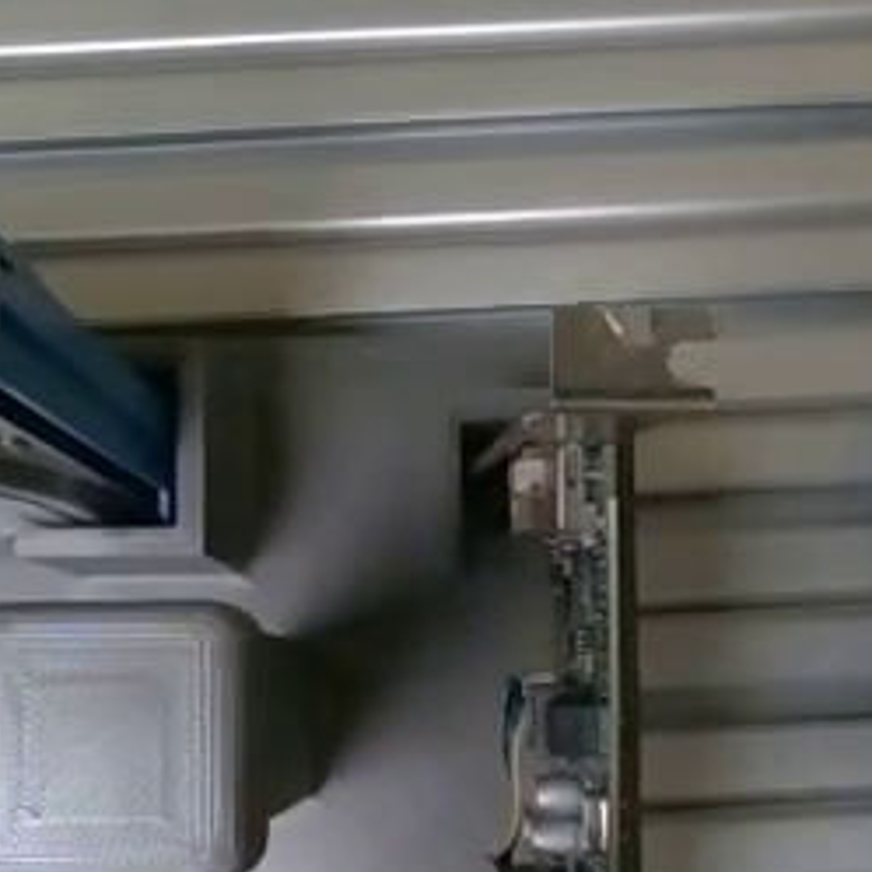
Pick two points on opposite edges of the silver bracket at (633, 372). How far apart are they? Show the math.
Actual size ≈ 1.2 cm
Opposite edges: (633, 306), (633, 414)
Size in pixels = 414 - 306 = 108 px
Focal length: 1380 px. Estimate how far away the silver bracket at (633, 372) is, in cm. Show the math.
Distance from the camera = focal length · actual size / size in pixels = 1380 · 1.2 / 108 = 15.3 cm
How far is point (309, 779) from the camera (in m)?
0.270
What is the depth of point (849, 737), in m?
0.280
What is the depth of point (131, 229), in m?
0.285
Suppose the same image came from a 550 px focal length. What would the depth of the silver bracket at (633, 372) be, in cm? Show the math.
Distance from the camera = focal length · actual size / size in pixels = 550 · 1.2 / 108 = 6.1 cm
